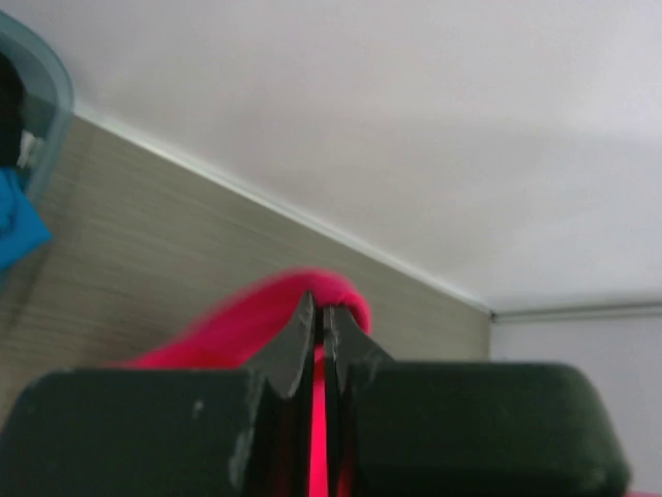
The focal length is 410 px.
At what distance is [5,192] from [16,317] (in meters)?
0.136

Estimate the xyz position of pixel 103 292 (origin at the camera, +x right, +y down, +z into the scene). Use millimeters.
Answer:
(-261, 48, 461)

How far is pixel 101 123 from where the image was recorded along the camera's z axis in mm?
496

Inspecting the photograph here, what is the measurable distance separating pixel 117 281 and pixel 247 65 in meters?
0.285

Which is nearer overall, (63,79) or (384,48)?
(384,48)

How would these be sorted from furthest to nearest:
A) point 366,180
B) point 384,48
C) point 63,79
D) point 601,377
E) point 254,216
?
point 601,377, point 254,216, point 366,180, point 63,79, point 384,48

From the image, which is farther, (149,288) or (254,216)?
(254,216)

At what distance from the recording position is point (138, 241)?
1.623 ft

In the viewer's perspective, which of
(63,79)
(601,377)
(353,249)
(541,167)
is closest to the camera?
(63,79)

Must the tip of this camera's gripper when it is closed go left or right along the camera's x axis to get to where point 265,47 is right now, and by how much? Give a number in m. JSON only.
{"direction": "left", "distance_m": 0.057}

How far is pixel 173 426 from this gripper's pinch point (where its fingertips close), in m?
0.119

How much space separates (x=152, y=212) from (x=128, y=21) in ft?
0.730

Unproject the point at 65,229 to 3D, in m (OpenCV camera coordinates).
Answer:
(-0.297, -0.024, 0.449)

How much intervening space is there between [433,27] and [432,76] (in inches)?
1.95

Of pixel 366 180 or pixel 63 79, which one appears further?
pixel 366 180

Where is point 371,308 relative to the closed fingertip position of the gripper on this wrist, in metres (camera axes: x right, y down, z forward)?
(0.074, 0.083, 0.572)

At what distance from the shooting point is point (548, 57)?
0.328 meters

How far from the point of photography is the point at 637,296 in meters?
0.758

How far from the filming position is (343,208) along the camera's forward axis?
0.624 metres

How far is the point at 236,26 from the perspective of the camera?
0.349 meters

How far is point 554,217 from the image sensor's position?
551 millimetres

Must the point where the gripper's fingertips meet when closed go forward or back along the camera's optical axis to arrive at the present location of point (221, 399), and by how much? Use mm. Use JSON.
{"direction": "back", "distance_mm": 117}

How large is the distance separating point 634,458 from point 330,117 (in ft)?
2.560

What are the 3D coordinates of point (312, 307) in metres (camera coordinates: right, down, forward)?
(-0.006, 0.017, 0.125)

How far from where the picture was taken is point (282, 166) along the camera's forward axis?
21.36 inches

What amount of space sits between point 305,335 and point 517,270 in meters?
0.725

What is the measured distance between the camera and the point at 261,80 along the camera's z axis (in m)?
0.404
